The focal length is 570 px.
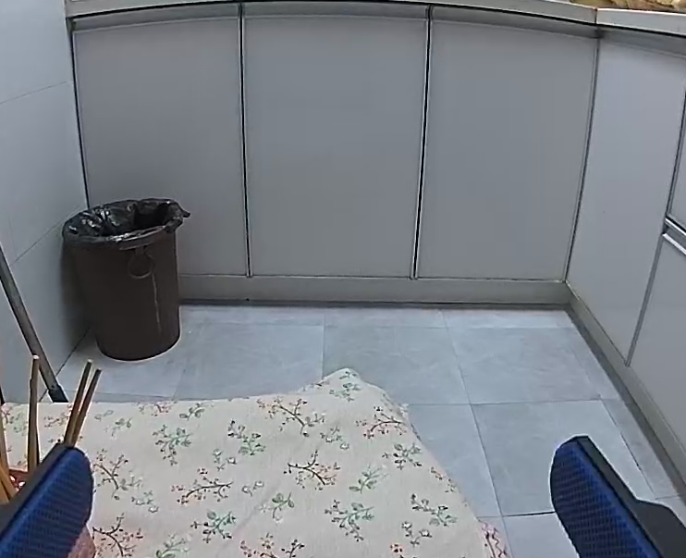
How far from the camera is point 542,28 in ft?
3.715

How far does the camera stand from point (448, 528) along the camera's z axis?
1.645 feet

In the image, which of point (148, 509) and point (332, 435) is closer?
point (148, 509)

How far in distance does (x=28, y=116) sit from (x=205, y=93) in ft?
1.297

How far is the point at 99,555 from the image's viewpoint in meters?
0.455

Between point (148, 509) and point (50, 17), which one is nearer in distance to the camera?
point (148, 509)

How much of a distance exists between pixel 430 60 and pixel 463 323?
0.628m

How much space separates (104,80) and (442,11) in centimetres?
77.1

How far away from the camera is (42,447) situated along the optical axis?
56.5cm

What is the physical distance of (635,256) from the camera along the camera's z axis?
104.6 cm

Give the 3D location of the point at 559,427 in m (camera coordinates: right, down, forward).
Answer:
(0.426, 0.287, 1.034)

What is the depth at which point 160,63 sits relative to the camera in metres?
1.157

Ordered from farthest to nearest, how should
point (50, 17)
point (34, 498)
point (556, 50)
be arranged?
point (556, 50)
point (50, 17)
point (34, 498)

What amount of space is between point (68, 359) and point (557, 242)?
3.977ft

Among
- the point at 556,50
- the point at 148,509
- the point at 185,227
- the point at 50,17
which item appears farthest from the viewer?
the point at 185,227

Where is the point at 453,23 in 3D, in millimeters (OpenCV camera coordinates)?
(242, -552, 1132)

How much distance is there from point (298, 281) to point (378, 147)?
386 millimetres

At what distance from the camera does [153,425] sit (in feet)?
1.999

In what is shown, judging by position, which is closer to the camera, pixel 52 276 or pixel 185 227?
pixel 52 276

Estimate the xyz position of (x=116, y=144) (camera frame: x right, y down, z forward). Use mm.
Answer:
(-529, -317, 1235)

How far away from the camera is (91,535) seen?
0.472 m

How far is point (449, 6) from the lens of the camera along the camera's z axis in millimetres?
1116

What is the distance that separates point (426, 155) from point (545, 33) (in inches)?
15.72
